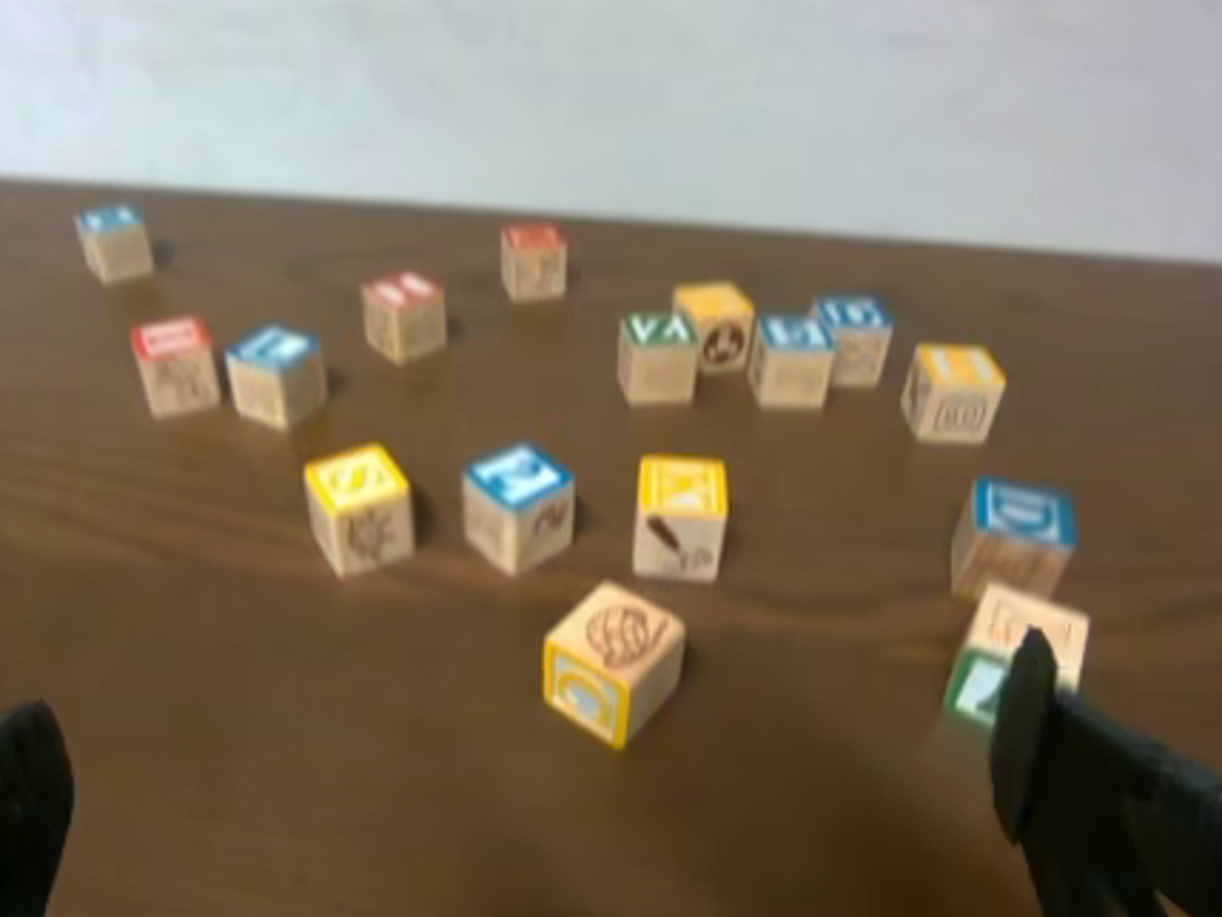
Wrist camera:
| the pale block at (x=685, y=505) physical width | 1.2 inches |
| farther from camera (the green block at (x=659, y=328) vs the pale block at (x=685, y=505)) | the green block |
| longest side of the pale block at (x=685, y=505) | 1.7 inches |
